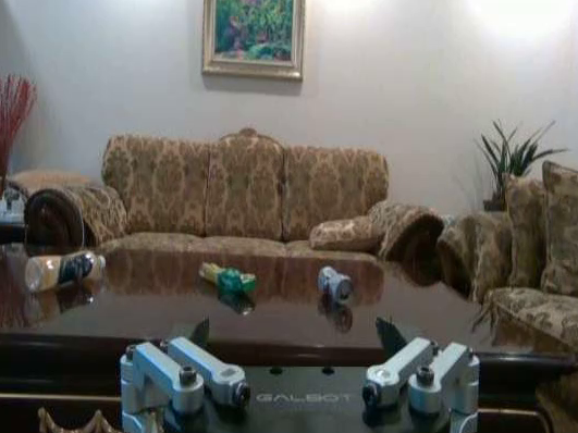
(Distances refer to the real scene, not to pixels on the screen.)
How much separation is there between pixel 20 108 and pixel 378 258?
2736 millimetres

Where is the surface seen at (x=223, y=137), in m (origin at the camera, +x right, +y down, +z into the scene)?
(-0.491, -0.439, 2.618)

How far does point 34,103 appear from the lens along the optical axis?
105.35 inches

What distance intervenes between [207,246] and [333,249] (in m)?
0.70

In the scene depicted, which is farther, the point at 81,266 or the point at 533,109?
the point at 533,109

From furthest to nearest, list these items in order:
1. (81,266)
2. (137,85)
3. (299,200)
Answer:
(137,85) → (299,200) → (81,266)

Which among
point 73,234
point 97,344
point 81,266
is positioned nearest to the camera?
point 97,344

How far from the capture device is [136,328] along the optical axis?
69.9 centimetres

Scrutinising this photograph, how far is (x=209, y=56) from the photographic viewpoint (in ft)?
9.01

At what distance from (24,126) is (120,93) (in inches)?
30.59

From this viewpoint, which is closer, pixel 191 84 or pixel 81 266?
pixel 81 266

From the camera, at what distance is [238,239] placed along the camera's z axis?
7.365 ft

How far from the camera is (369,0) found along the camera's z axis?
280.6cm

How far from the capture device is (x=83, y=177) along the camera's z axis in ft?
8.18

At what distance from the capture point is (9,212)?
77.16 inches

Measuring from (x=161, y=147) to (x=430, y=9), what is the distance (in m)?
2.25

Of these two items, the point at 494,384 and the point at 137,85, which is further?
the point at 137,85

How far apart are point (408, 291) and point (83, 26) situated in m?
2.84

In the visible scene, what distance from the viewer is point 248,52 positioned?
278.0cm

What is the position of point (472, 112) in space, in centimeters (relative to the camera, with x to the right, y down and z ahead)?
(148.9, -63.2, 291.2)

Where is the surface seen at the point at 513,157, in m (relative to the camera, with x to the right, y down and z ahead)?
(1.610, -0.319, 2.591)

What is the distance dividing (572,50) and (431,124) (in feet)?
4.05

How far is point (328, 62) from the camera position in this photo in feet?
9.23
